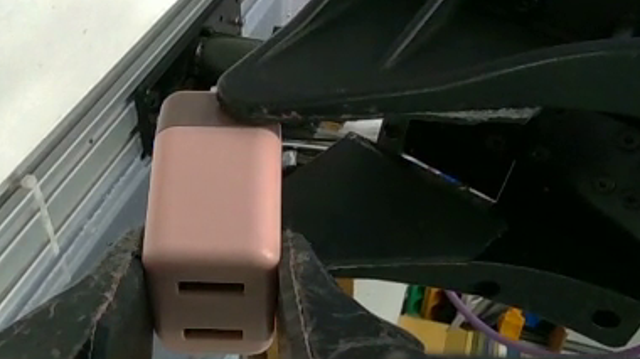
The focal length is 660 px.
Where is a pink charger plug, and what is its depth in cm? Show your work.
Pixel: (209, 182)
Endpoints: (203, 350), (223, 113)
Apparent size = √((223 − 203)² + (350 − 113)²) = 238 px
Real size ≈ 5.0 cm
Distance from the camera = focal length × real size ÷ apparent size = 660 × 5.0 ÷ 238 = 13.9 cm
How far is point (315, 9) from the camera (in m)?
0.152
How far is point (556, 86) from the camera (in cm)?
13.9
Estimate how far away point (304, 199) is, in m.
0.189
